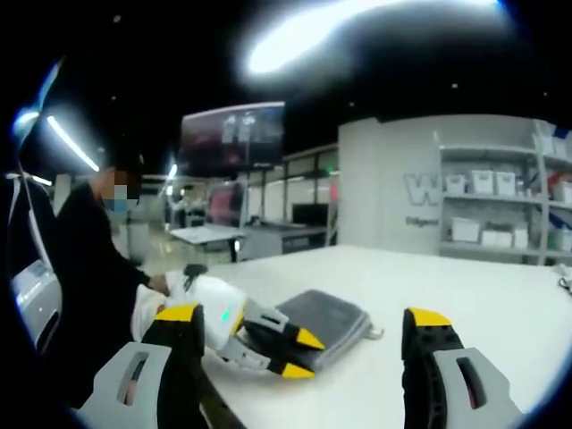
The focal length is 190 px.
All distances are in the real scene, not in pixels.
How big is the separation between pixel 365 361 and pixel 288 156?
16.126ft

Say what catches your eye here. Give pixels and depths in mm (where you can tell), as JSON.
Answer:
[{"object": "folded grey towel", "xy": [329, 315], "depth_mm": 320}, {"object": "white table", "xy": [483, 313]}]

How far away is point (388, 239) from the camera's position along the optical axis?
2.681m

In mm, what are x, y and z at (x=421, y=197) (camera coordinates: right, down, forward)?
(1791, -378, 2326)

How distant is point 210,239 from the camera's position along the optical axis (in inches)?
27.31

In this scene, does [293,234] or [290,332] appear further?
[293,234]

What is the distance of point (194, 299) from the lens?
0.145 metres

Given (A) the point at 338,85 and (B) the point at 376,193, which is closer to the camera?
(A) the point at 338,85

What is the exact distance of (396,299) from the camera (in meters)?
0.452

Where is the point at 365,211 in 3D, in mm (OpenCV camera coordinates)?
(1016, -177, 2764)

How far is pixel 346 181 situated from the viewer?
295.8 cm

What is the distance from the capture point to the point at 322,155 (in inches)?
159.22

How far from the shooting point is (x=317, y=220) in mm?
3332

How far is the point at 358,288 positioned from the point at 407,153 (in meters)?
2.705

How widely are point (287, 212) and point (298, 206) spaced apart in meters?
0.833

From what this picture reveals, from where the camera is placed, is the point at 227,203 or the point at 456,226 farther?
the point at 456,226

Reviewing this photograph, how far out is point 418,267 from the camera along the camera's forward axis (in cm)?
74.3

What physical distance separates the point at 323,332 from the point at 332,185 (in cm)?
289.3
